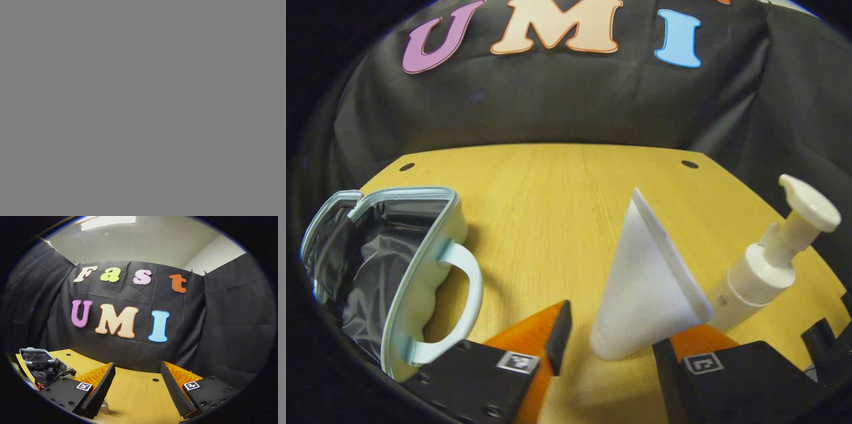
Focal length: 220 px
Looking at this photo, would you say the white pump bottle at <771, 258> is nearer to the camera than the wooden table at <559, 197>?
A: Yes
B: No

A: Yes

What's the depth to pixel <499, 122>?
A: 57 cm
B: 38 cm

A: 57 cm

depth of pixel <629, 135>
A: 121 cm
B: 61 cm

B: 61 cm

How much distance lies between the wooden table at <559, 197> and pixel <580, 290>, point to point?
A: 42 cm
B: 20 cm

B: 20 cm

